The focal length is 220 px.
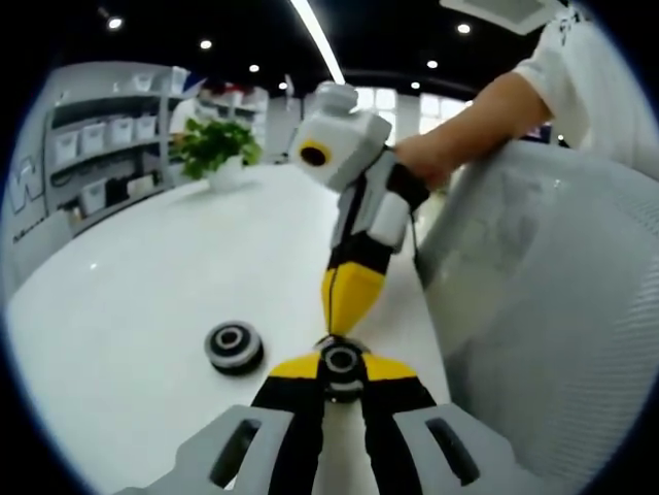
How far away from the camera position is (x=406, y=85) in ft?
12.52

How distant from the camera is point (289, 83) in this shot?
1.67 m

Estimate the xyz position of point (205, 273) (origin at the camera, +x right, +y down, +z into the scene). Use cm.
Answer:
(-16.4, 2.5, 23.8)

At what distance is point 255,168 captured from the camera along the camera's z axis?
1.46 m

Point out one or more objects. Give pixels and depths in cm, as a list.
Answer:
- potted plant (217, 153): 62.6 cm
- held wheel (342, 367): 11.9 cm

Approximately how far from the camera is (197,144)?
576mm

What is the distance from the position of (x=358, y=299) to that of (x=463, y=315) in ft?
0.37

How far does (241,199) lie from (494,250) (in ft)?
2.01

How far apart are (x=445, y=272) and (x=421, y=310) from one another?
64 millimetres

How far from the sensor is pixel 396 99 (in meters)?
4.03

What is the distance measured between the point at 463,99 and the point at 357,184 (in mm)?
5907

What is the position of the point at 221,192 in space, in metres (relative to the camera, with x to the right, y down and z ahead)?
(-0.429, -0.229, 0.716)

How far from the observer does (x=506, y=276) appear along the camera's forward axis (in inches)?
5.64

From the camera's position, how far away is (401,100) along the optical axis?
4.02 meters

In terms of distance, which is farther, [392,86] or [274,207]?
[392,86]

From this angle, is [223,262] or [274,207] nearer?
[223,262]

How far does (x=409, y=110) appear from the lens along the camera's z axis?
13.449 feet

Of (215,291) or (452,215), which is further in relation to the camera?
(452,215)
